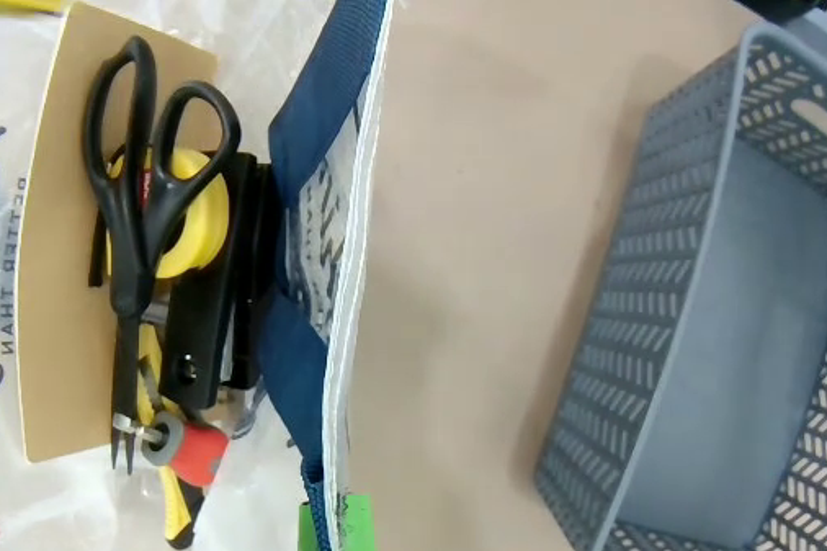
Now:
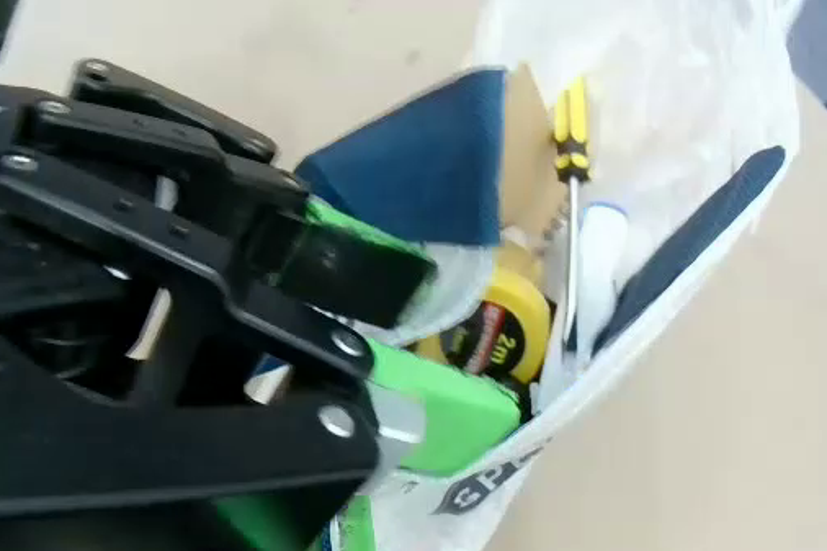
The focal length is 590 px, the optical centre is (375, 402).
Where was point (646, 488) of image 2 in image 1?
[461, 338]
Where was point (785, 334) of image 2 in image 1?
[549, 123]
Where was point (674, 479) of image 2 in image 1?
[489, 318]
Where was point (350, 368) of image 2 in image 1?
moved
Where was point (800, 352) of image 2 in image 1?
[576, 134]
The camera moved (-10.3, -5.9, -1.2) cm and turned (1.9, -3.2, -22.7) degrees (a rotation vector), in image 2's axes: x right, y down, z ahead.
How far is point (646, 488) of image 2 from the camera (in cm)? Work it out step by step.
Same point in image 1: (461, 338)
Lens distortion: too large to triangulate
Depth by eye ≈ 37.0 cm
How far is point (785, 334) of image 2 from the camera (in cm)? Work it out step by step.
Same point in image 1: (549, 123)
Lens distortion: too large to triangulate
Depth by eye ≈ 34.4 cm
